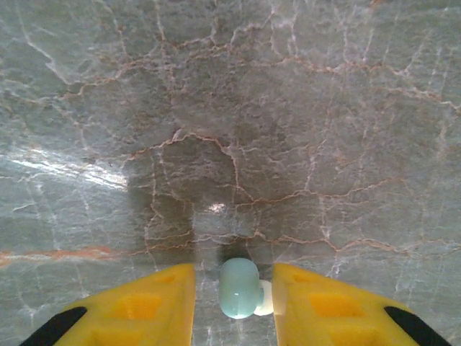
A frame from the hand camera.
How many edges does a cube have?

Twelve edges.

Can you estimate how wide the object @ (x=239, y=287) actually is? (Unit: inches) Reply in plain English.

Maybe 0.6in.

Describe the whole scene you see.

You are looking down at a grey-green, stone-like surface crossed by pale and rust-coloured veins, with some light reflecting off it. A small, rounded, pale blue-green item sits beside something whitish near the bottom. Your two yellow gripper fingers reach in on either side of them.

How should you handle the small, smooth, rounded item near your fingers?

Grip it gently so it doesn't slip.

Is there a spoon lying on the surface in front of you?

No, there is no spoon in view.

